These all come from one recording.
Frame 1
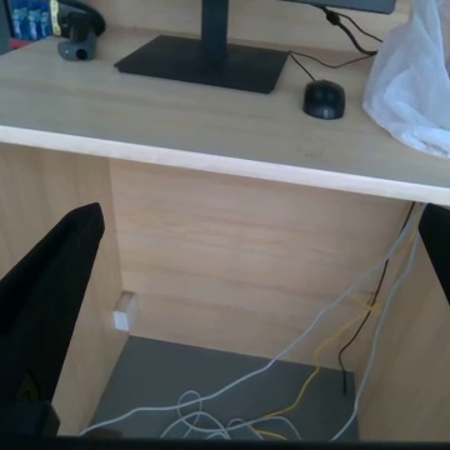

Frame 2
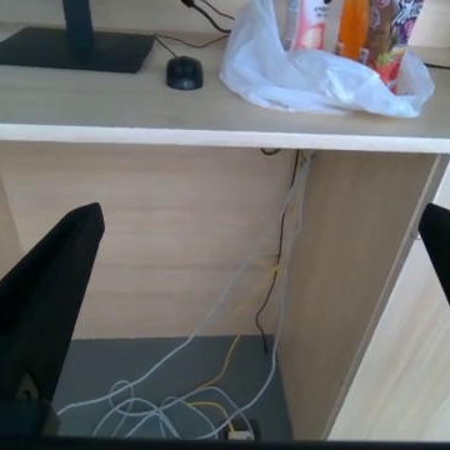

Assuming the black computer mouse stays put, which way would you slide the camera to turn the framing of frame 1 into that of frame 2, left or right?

right

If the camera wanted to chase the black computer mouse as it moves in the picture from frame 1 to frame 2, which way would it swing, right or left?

left

